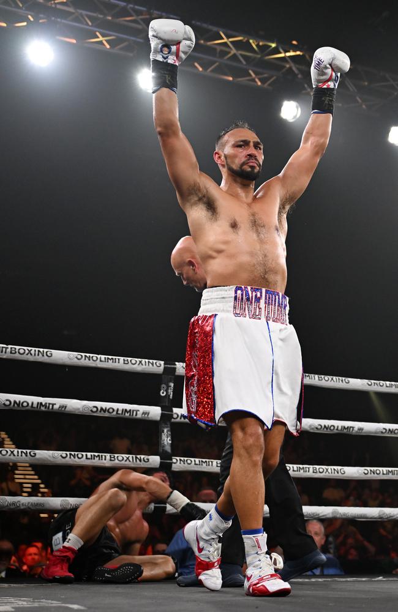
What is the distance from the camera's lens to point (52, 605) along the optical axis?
159cm

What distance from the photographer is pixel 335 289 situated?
678 cm

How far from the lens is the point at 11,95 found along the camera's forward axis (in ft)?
17.7

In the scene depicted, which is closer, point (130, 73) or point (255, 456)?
point (255, 456)

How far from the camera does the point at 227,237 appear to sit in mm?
2293

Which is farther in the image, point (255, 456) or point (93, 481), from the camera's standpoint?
point (93, 481)

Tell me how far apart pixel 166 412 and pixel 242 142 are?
1388 mm

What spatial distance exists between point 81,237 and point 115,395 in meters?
1.83

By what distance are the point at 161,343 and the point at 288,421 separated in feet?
15.0

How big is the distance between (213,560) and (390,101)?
16.7ft

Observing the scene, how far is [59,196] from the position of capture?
5.82 metres

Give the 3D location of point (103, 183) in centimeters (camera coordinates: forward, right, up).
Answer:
(594, -86, 111)

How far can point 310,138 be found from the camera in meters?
2.68

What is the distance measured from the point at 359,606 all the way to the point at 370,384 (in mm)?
2098

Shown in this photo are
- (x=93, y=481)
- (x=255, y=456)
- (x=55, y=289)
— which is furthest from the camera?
(x=55, y=289)

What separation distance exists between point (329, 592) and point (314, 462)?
16.7 ft

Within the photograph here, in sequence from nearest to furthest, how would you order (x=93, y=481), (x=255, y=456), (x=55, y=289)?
(x=255, y=456) → (x=93, y=481) → (x=55, y=289)

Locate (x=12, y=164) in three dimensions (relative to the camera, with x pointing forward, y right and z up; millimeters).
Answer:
(5594, -1592, 1205)

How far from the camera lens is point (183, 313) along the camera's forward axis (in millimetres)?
6750

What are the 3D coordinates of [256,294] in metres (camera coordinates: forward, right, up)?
(2.23, 0.20, 0.04)

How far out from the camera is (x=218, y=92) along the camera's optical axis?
6055 millimetres

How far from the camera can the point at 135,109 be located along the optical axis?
5.81m

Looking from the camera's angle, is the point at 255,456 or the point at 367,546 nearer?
the point at 255,456
